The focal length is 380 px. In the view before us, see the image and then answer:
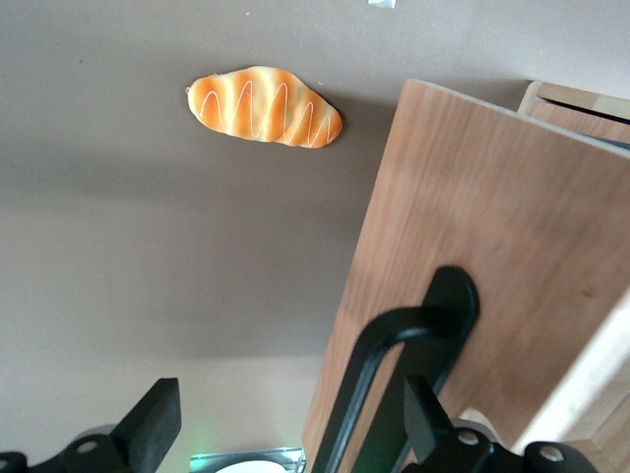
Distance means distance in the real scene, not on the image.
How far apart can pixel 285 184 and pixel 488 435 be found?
305mm

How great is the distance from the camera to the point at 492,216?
0.144m

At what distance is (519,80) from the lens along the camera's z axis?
394 mm

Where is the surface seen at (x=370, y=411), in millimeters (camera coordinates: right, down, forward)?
(29, 93, 210)

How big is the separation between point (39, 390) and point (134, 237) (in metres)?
0.240

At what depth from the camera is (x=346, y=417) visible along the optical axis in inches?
6.62

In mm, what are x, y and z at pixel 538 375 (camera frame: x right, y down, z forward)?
(71, 43, 122)

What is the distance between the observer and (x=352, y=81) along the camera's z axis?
35.3 cm

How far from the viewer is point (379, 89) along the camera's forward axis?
0.363 meters

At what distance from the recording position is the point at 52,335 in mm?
413

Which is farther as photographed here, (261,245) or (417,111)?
(261,245)

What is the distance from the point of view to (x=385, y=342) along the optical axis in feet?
0.484

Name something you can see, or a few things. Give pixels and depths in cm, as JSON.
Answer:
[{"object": "handle", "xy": [368, 348], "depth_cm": 15.1}, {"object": "orange striped bread roll", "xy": [265, 105], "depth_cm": 31.0}]

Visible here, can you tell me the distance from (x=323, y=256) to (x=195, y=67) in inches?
9.23

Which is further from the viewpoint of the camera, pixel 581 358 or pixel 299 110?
pixel 299 110

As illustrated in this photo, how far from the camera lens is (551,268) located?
0.394ft

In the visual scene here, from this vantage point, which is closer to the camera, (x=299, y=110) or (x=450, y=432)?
(x=450, y=432)

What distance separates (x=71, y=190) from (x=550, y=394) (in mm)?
381
